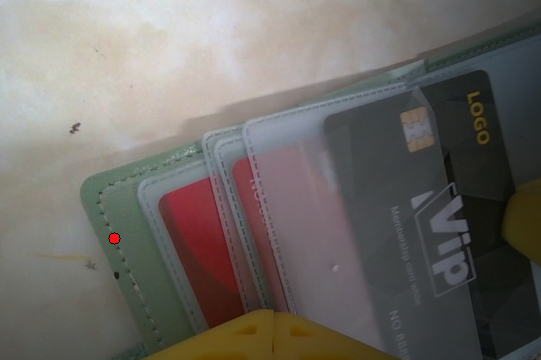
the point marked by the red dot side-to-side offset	35 mm to the left
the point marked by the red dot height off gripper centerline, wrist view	26 mm up
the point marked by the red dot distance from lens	84 mm
